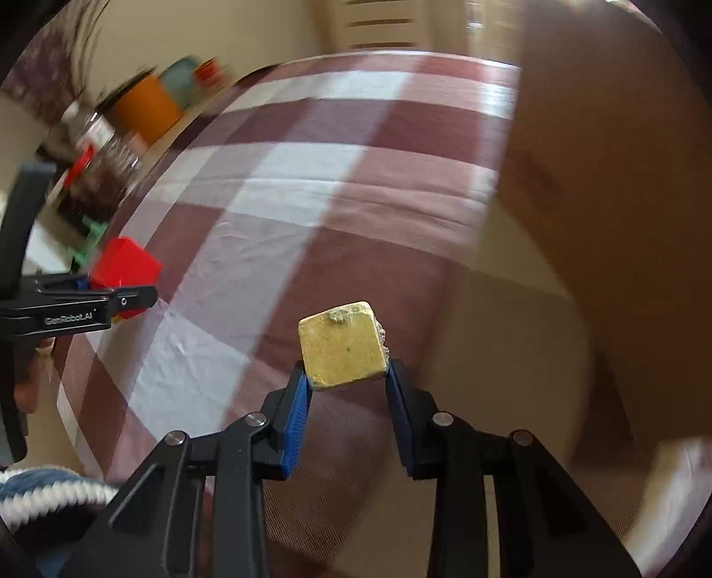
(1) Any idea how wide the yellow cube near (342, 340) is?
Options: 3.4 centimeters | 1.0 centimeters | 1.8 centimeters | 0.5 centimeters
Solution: 3.4 centimeters
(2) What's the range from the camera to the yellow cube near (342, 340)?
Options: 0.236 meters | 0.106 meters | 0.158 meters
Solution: 0.106 meters
